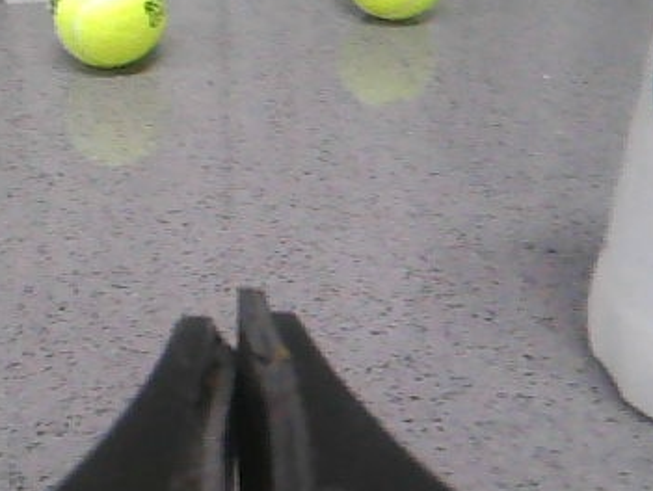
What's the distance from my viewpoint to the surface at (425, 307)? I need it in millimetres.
353

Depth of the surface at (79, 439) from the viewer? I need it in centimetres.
28.7

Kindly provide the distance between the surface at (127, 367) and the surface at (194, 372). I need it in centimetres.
22.3

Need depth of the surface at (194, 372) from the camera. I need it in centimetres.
10.2

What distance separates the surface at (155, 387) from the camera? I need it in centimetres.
9.8

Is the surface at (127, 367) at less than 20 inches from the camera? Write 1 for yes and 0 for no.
1

